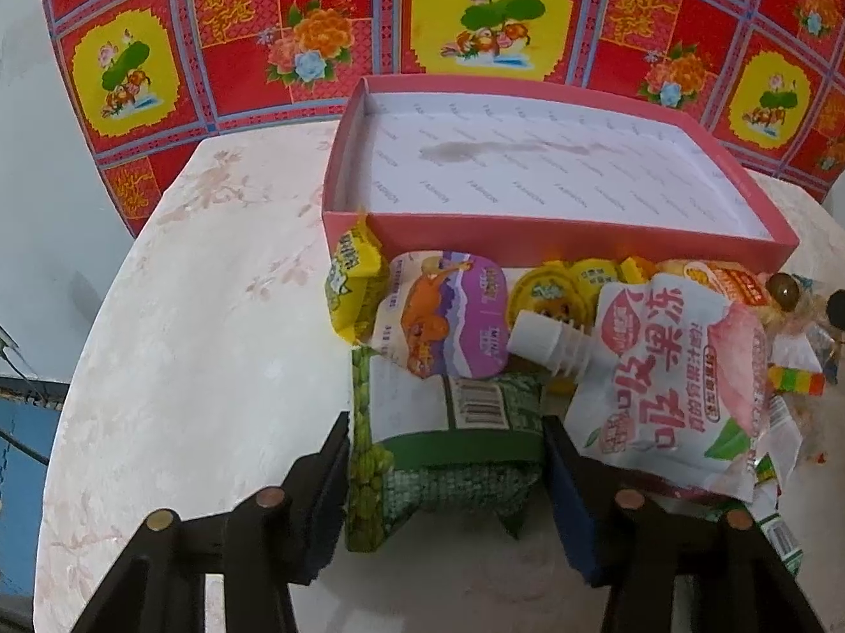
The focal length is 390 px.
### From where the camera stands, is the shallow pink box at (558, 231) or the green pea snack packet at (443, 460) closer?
the green pea snack packet

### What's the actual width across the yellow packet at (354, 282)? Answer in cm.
2 centimeters

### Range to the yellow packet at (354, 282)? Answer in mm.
126 millimeters

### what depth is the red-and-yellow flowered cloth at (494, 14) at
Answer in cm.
21 centimeters

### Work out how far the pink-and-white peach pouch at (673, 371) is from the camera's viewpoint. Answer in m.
0.11 meters

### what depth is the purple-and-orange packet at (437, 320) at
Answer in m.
0.14 meters

